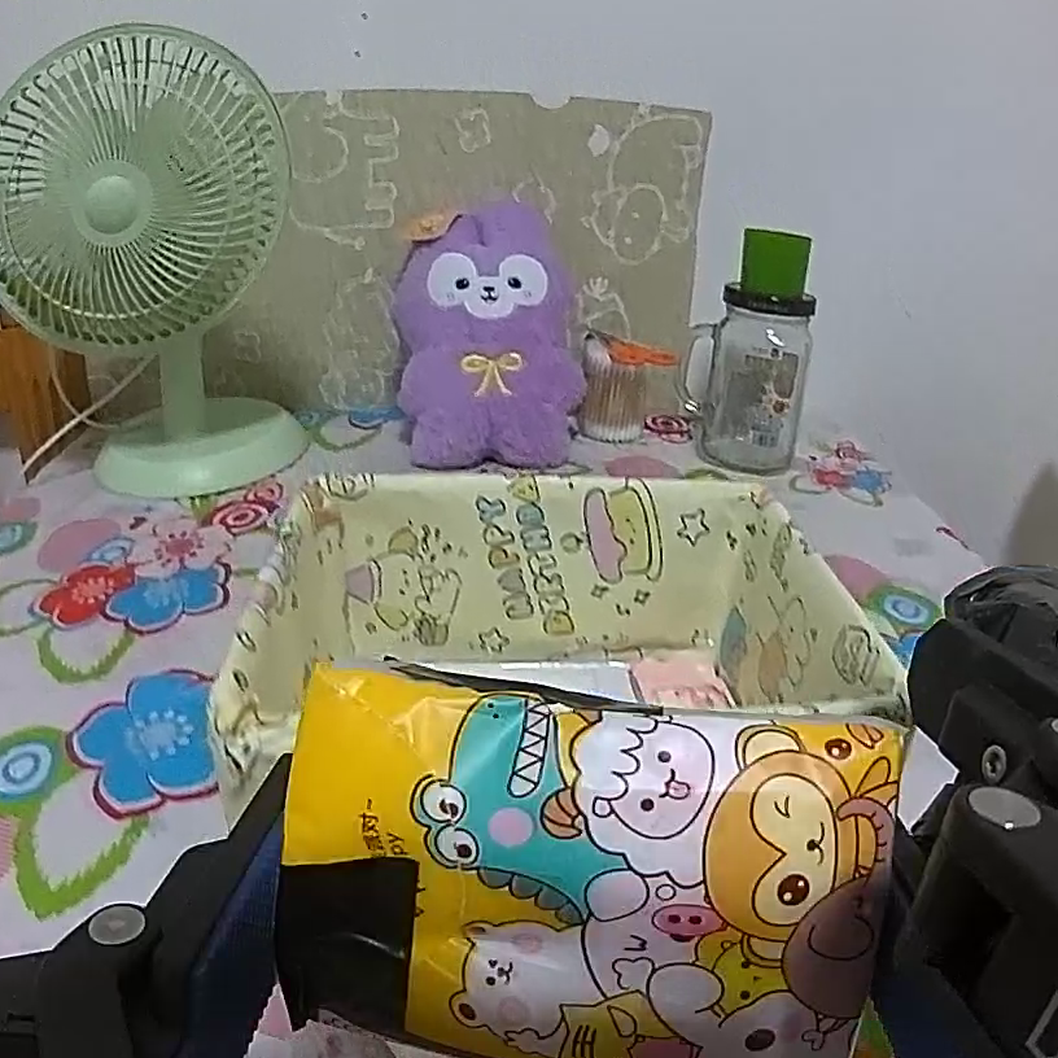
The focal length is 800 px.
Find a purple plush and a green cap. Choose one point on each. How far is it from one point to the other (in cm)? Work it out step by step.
Purple plush: pixel (492, 379), depth ~ 55.9 cm
Green cap: pixel (772, 257), depth ~ 54.4 cm
Gap in the image plane ~ 22.4 cm
Depth gap = 55.9 - 54.4 = 1.5 cm
Total distance = sqrt(gap in the image plane**2 + depth gap**2) = sqrt(22.4**2 + 1.5**2) = 22.5 cm
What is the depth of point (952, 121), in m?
0.623
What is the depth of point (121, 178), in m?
0.369
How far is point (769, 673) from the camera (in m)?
0.302
